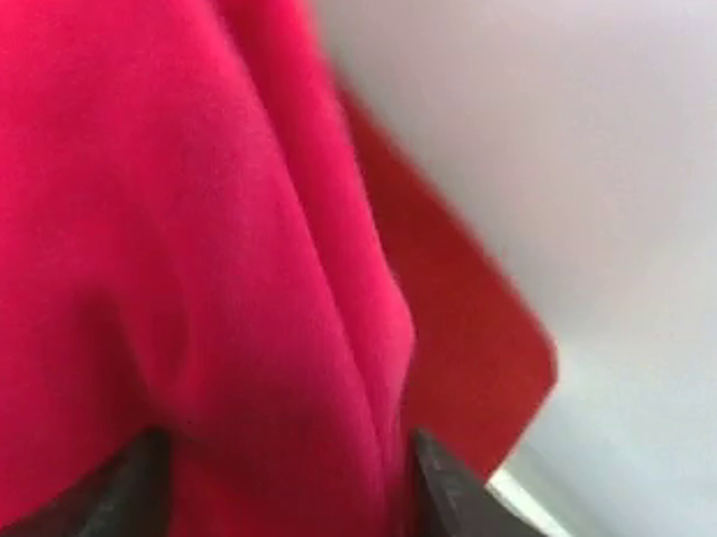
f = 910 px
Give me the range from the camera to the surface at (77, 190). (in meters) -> ~0.147m.
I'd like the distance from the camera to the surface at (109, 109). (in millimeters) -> ~145mm.
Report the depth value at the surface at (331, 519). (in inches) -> ~5.3in.
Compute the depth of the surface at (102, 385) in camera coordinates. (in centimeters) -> ~14.6cm.
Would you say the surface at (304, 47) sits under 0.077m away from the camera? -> No.
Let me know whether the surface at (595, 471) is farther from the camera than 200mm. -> Yes.
